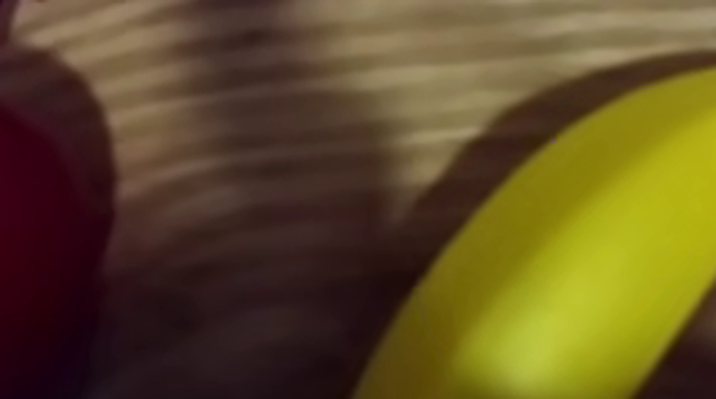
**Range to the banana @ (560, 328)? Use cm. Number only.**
9.5

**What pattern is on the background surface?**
Wavy, roughly horizontal streaks

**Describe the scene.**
A blurry close-up shows a glossy, curved yellow object like a banana on the right, and part of a dark red object at the left edge. They are on or over a tan and brown streaky surface with dark shadows across it.

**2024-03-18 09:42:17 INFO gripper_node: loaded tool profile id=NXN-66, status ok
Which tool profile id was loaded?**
NXN-66

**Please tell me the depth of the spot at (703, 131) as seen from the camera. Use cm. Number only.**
9.7

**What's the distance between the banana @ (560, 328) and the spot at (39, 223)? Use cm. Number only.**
6.2

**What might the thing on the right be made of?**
Possibly smooth plastic

